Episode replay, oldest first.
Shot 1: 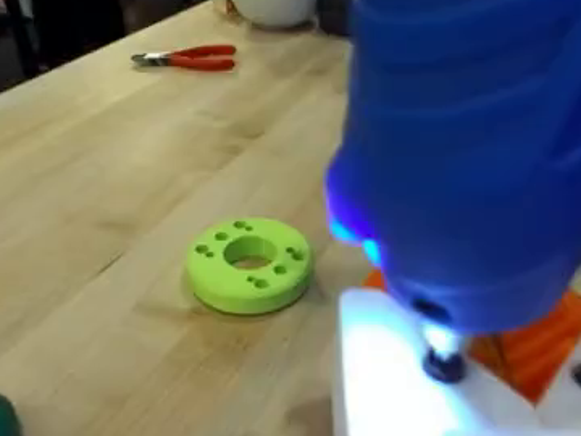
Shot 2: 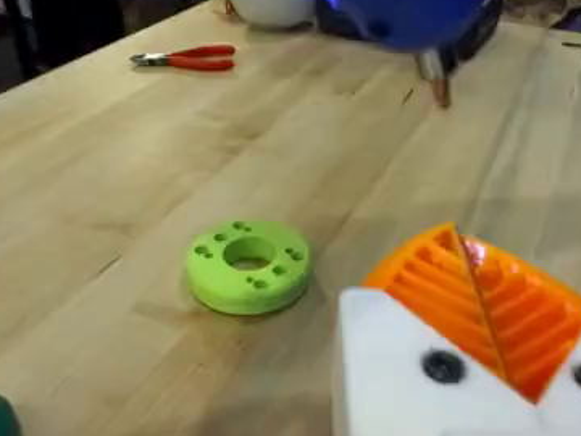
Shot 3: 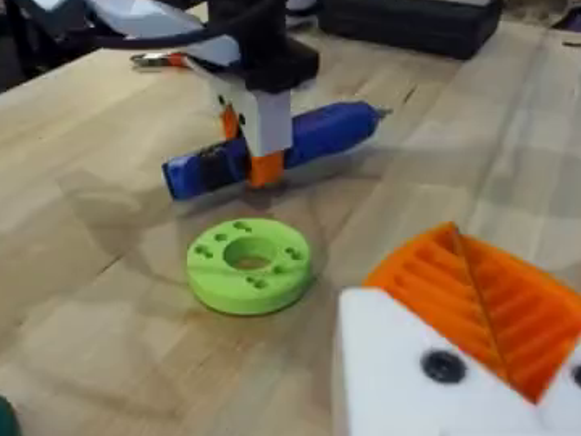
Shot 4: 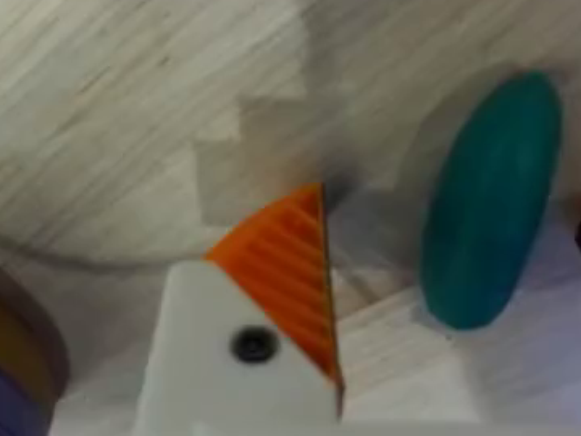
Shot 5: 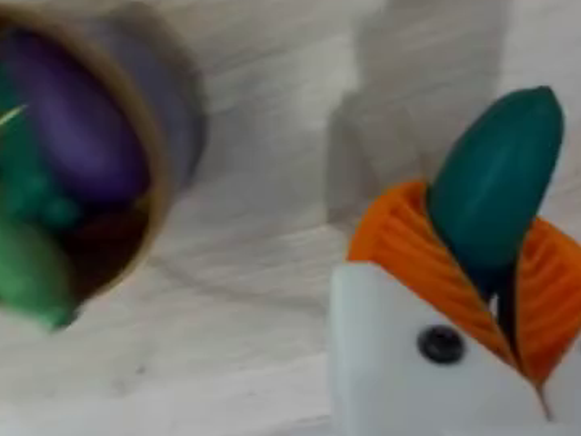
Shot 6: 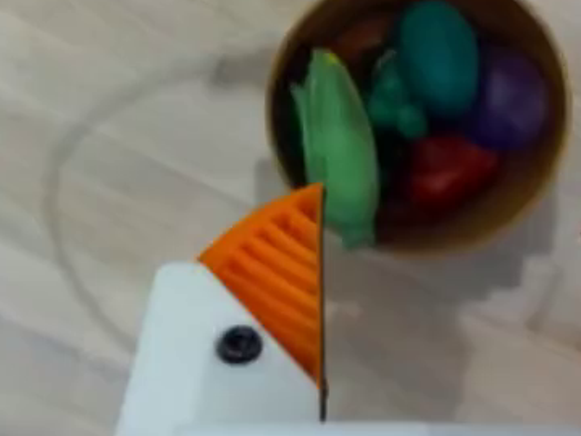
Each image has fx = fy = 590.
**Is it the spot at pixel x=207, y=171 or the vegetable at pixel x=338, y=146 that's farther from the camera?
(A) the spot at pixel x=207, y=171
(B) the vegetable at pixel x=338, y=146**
(A)

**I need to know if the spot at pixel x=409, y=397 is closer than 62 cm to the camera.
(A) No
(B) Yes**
(B)

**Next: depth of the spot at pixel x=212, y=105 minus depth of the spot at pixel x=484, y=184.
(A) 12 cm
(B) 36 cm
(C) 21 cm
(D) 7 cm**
(D)

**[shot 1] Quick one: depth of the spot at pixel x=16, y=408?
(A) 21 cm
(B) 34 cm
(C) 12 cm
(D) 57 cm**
(B)

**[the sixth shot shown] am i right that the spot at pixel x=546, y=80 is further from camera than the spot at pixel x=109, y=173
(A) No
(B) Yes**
(A)

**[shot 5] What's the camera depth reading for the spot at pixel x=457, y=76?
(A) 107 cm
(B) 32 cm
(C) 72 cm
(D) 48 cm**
(B)

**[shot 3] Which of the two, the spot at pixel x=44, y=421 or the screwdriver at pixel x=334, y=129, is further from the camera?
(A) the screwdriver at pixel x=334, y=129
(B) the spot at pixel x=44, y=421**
(A)

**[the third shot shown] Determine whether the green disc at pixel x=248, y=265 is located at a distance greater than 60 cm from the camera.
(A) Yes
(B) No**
(B)

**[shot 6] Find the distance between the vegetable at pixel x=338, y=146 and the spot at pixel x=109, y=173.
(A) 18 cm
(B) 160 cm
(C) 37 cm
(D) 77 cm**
(A)

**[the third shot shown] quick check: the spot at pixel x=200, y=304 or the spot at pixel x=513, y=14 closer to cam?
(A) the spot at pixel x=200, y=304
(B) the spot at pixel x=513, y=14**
(A)

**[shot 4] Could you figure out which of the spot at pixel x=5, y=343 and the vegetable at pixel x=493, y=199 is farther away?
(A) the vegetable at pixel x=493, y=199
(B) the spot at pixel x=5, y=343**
(B)

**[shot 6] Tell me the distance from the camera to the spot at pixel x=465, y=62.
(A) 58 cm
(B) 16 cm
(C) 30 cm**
(C)

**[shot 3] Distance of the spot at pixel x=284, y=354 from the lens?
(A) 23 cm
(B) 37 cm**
(B)

